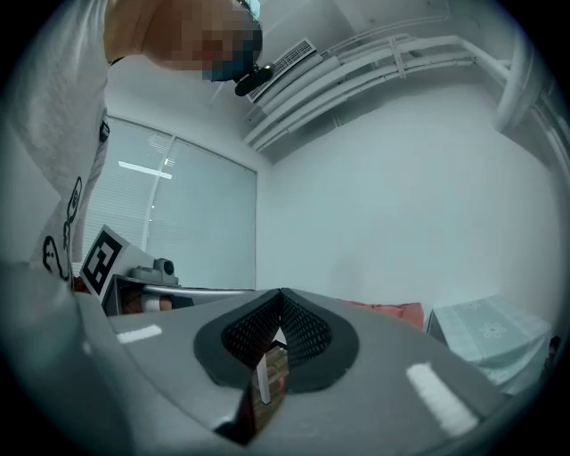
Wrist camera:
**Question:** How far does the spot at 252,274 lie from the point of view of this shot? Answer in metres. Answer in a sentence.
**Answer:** Its depth is about 1.61 m.

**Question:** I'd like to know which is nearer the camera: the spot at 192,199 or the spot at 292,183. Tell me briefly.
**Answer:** The spot at 192,199, I think.

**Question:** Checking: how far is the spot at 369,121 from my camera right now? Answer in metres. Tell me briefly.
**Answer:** Roughly 1.11 m.

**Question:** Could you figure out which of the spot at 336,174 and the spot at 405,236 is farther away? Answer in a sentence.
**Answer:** That would be the spot at 336,174.

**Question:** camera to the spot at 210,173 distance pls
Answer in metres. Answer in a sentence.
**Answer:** The camera is 1.41 m from the spot at 210,173.

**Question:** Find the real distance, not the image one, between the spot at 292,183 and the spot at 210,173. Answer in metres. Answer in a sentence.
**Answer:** It comes to 1.06 m.

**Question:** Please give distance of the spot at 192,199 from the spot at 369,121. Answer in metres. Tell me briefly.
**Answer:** approx 2.10 m

